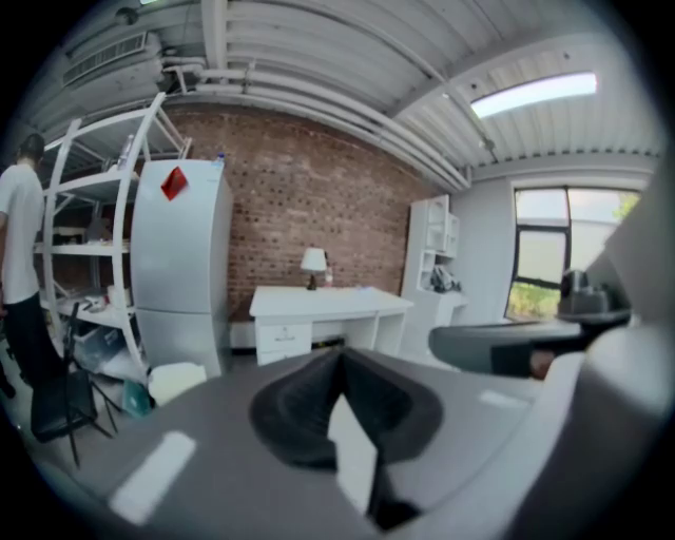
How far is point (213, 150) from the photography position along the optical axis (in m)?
0.990

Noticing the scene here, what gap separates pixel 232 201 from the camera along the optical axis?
1.081m

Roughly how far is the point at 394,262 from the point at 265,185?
1.743 metres

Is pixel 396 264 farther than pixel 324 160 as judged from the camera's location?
Yes

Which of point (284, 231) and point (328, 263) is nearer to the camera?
point (284, 231)

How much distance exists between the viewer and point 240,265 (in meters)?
1.266

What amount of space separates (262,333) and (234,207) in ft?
3.555

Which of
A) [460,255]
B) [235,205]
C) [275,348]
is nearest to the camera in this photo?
[275,348]

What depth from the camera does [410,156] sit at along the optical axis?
5.744 feet

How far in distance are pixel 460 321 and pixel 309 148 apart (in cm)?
322.2

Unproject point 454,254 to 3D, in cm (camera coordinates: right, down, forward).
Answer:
(191.8, -26.7, 228.5)

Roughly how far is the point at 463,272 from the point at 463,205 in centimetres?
117.8

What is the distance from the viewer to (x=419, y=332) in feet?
5.813

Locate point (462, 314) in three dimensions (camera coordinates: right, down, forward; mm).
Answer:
(2042, 726, 2172)

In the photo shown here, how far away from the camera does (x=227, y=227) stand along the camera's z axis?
102.2cm

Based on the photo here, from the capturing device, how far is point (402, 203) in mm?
1975

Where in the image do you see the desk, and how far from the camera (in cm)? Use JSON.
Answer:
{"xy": [326, 306], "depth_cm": 100.7}

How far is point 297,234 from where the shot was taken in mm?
1455
